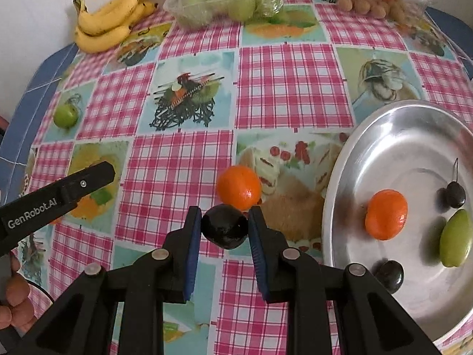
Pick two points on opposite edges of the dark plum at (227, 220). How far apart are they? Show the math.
Actual size ≈ 2.3 cm
Edges: (214, 243), (236, 208)
Size in pixels = √((236 − 214)² + (243 − 208)²) = 41 px
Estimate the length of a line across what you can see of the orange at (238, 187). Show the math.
Actual size ≈ 3.6 cm
Edges: (219, 199), (258, 177)
Size in pixels = √((258 − 219)² + (199 − 177)²) = 45 px
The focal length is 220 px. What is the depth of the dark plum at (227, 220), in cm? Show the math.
Depth = focal length × actual size ÷ size in pixels = 220 × 2.3 ÷ 41 = 12.3 cm
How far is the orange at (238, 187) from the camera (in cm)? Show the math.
Depth = focal length × actual size ÷ size in pixels = 220 × 3.6 ÷ 45 = 17.6 cm
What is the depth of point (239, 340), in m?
0.141
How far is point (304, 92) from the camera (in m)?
0.220
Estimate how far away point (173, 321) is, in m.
0.160
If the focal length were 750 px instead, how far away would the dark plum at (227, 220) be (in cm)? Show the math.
Depth = focal length × actual size ÷ size in pixels = 750 × 2.3 ÷ 41 = 42.1 cm
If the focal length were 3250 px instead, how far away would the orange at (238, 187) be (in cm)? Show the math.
Depth = focal length × actual size ÷ size in pixels = 3250 × 3.6 ÷ 45 = 260.0 cm
